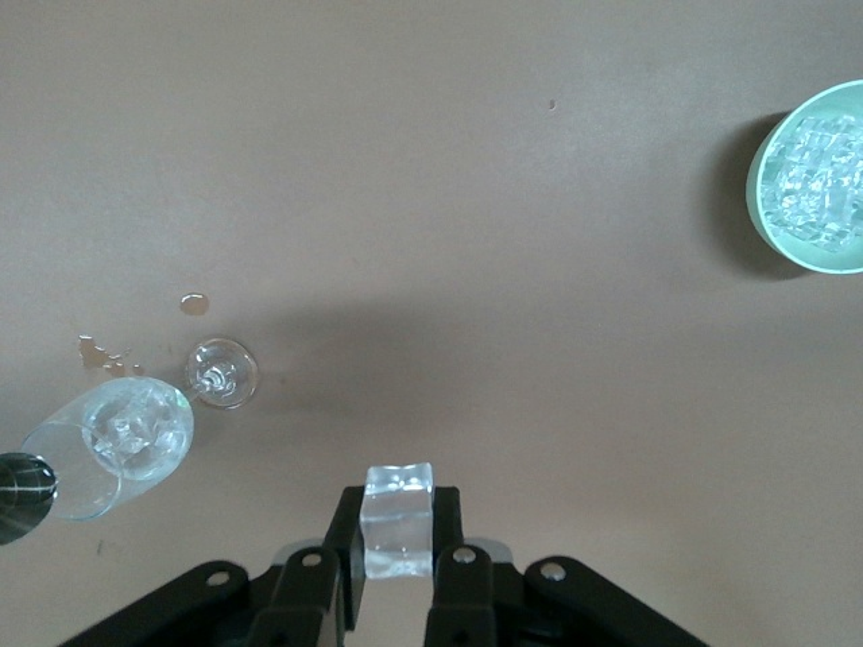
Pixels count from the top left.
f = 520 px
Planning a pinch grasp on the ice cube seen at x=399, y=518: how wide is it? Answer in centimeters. about 2.0 centimeters
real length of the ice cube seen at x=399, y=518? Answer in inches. about 1.3 inches
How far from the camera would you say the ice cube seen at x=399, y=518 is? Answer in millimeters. about 138 millimeters
